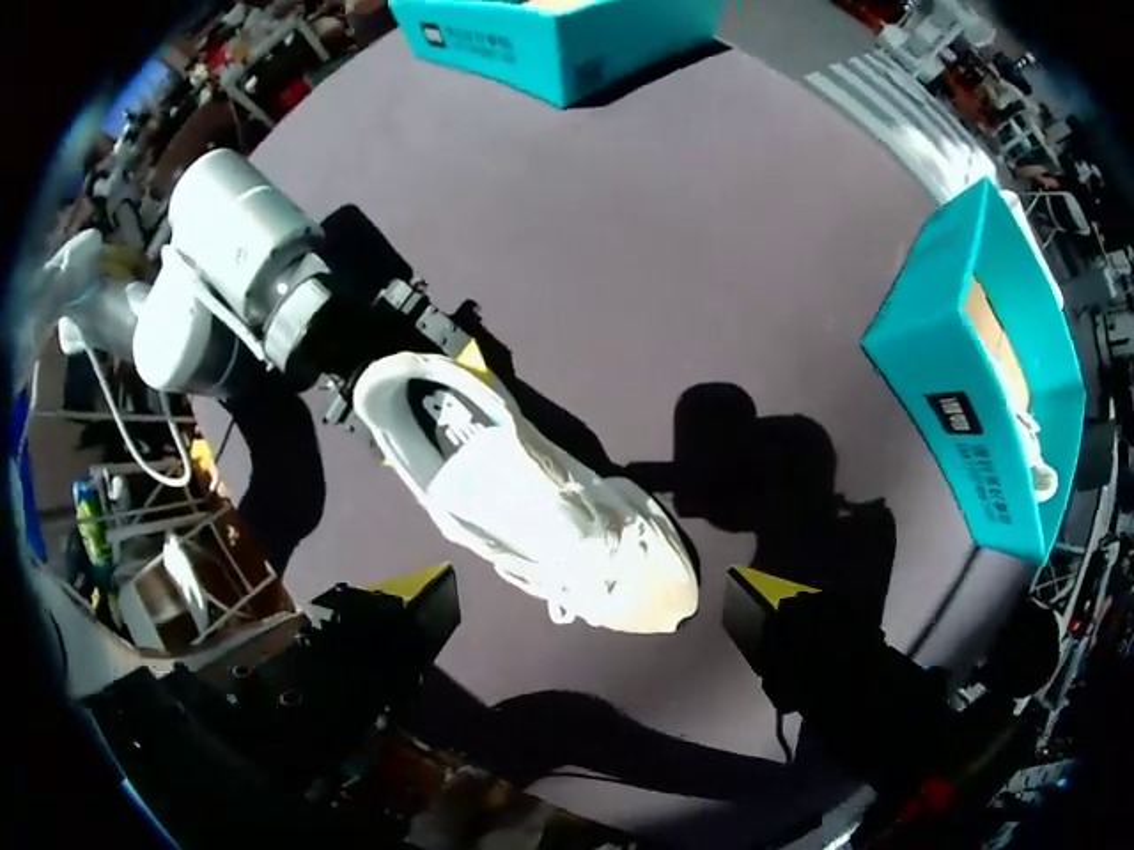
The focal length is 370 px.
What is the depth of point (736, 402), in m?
0.301
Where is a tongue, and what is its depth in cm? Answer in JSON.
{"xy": [489, 486], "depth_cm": 19.8}
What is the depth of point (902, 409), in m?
0.293
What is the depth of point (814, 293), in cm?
29.7
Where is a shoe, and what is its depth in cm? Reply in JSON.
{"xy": [576, 539], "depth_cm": 20.8}
